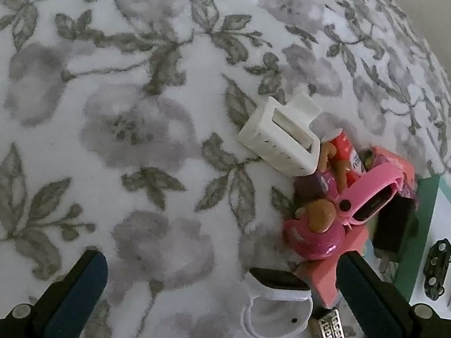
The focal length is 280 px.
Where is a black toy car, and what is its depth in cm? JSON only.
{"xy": [439, 258], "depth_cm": 23.8}
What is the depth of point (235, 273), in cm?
17.7
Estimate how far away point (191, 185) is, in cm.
17.7
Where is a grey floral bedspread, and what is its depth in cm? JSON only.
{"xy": [69, 51], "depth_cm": 16.0}
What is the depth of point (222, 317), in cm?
16.9
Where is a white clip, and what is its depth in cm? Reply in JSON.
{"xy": [277, 132], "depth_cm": 17.0}
